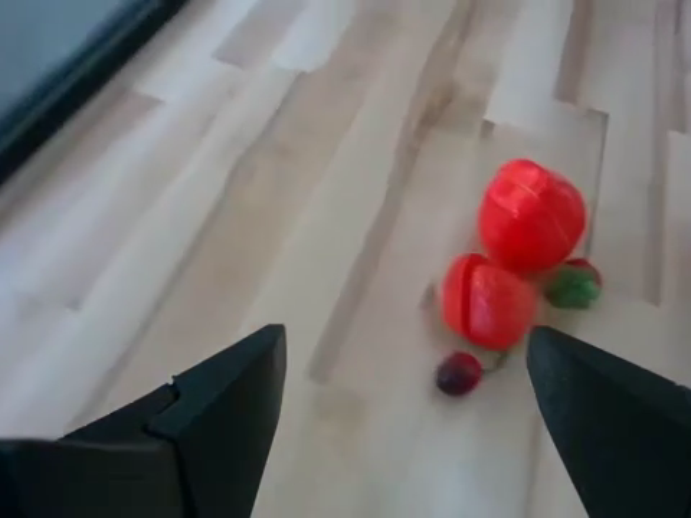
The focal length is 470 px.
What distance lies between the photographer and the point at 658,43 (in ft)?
1.269

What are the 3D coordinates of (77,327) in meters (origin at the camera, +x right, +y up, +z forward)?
(-0.146, -0.037, 0.258)

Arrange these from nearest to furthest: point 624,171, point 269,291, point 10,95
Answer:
point 269,291, point 624,171, point 10,95

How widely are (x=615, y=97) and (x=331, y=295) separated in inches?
10.87

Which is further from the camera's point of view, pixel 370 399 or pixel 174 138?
pixel 174 138

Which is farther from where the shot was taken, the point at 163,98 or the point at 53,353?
the point at 163,98

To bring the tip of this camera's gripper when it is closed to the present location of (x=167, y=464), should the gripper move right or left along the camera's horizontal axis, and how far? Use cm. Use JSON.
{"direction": "left", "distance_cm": 3.7}

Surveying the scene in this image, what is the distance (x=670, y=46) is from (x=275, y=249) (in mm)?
379

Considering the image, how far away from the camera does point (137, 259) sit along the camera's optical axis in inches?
11.00

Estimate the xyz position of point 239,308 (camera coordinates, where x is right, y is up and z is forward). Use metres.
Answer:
(-0.059, -0.028, 0.263)

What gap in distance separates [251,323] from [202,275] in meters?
0.043

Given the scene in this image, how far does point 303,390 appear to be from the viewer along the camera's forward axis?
0.239m

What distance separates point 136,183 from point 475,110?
0.244m

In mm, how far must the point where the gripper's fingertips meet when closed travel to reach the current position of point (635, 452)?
51

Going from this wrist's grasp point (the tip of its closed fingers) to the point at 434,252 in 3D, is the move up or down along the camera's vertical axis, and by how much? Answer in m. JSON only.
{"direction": "up", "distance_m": 0.024}

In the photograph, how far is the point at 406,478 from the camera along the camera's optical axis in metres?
0.216

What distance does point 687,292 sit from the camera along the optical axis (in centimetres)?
26.4

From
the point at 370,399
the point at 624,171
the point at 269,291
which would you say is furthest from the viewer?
the point at 624,171

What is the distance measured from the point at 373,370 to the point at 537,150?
19.8 centimetres

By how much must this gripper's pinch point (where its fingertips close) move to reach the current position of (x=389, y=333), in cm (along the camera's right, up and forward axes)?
(0.9, -2.0, 14.5)

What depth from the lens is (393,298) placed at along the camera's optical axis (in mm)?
265

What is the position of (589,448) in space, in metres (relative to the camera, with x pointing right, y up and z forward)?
(0.043, -0.034, 0.080)

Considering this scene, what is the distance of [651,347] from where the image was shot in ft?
0.811

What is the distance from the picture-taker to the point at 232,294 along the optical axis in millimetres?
267

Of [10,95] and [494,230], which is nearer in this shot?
[494,230]

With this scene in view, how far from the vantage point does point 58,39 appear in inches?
14.55

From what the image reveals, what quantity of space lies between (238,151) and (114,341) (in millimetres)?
146
